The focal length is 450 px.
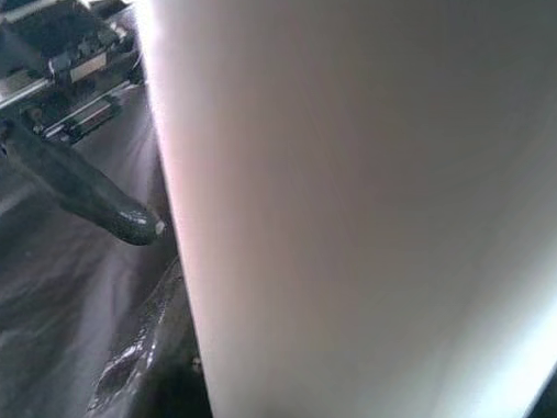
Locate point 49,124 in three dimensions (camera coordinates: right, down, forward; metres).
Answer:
(-0.088, -0.033, 0.170)

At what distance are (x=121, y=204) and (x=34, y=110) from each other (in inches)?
1.95

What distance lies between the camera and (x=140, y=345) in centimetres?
6.4

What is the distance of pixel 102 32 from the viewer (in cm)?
17.1

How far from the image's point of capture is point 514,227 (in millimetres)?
46

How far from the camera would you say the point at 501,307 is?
52mm

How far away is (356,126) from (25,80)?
167mm

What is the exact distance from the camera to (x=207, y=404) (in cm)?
6.4

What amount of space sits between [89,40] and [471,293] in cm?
16.9

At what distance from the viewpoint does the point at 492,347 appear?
0.185ft

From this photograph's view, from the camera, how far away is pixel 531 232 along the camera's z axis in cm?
4.7

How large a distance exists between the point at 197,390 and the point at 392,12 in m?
0.053

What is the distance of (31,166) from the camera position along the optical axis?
16.8cm

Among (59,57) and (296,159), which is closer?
(296,159)

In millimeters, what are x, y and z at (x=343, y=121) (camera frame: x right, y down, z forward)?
(6, -8, 42)

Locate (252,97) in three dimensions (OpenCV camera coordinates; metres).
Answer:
(-0.003, -0.011, 0.042)

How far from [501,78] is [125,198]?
6.29 inches

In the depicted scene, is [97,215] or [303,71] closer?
[303,71]

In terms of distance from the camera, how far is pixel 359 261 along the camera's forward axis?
49 mm
